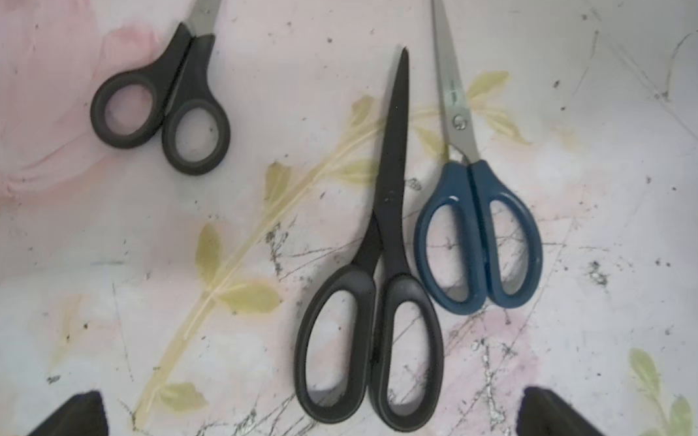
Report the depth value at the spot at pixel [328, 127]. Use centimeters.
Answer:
22.4 centimeters
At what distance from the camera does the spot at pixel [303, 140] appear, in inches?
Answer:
8.7 inches
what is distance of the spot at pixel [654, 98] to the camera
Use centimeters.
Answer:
27.1 centimeters
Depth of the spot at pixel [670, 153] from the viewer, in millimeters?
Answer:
270 millimeters
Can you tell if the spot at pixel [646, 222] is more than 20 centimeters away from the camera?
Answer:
Yes
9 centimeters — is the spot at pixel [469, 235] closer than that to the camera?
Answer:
No
